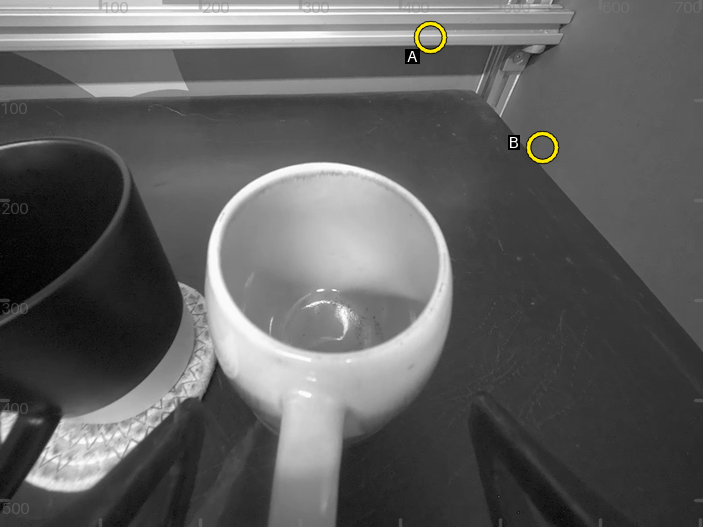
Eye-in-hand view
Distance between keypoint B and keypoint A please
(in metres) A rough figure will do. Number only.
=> 0.18
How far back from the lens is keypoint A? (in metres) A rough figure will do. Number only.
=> 0.31
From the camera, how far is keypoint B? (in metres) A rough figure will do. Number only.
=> 0.36
